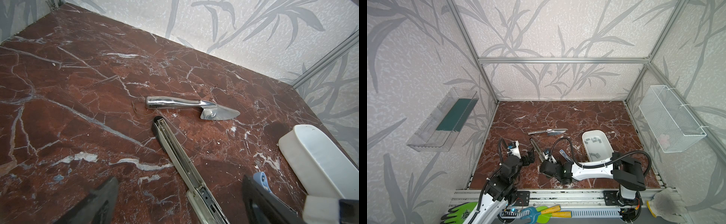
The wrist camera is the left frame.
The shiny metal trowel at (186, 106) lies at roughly 30.8 centimeters from the camera.
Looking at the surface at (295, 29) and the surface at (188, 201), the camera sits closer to the surface at (188, 201).
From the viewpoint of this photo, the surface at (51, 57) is 27.9 centimeters away.
